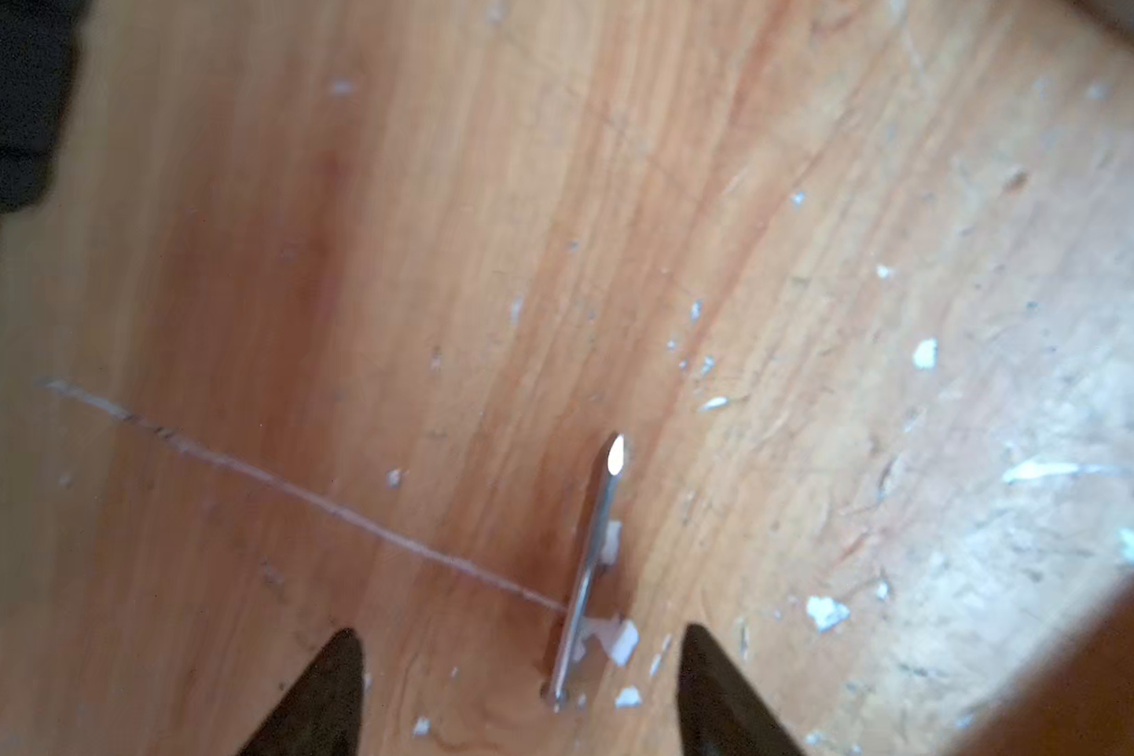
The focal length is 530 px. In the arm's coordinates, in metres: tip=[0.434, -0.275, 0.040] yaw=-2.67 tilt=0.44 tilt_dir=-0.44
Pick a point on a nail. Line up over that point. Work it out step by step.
Nail: at (589, 570)
Spot straight below the gripper: (552, 577)
Gap right in the picture ~ 0.009 m
Gap up in the picture ~ 0.004 m
Picture right, in the arm's axes = (cos(yaw), sin(yaw)) = (cos(-2.67), sin(-2.67)) = (-0.891, -0.454)
Picture up, in the arm's axes = (-sin(yaw), cos(yaw)) = (0.454, -0.891)
Move = gap right * picture right + gap up * picture up = 0.009 * (-0.891, -0.454) + 0.004 * (0.454, -0.891) = (-0.006, -0.008) m
Target = tip + move = (0.434, -0.275) + (-0.006, -0.008) = (0.428, -0.283) m
Length of the move = sqrt((-0.006)**2 + (-0.008)**2) = 0.010 m
Lined up already (within 0.02 m)? 0.010 < 0.02, so yes
